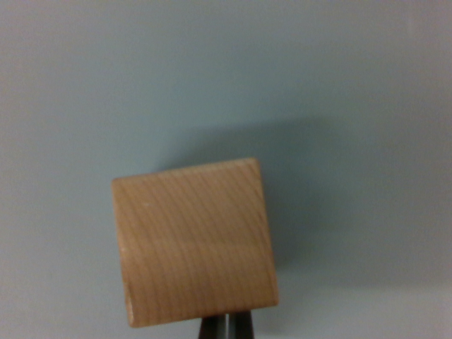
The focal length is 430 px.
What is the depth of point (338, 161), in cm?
16.8
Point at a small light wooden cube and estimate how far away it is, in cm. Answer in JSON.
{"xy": [196, 254], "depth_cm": 12.0}
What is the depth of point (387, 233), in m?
0.168
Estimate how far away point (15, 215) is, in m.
0.169
